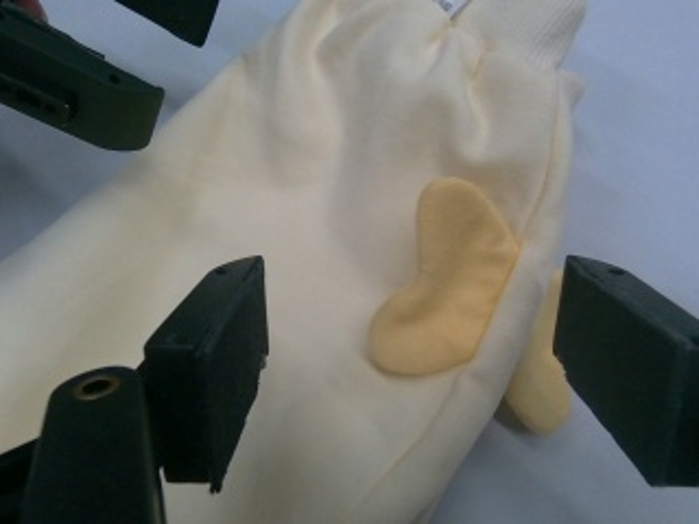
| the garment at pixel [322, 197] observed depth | 15.7 centimetres |
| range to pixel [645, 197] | 15.4 centimetres |
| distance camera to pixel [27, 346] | 14.1 centimetres |
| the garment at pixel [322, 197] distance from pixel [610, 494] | 11.7 centimetres |
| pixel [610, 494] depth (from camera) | 11.9 centimetres |
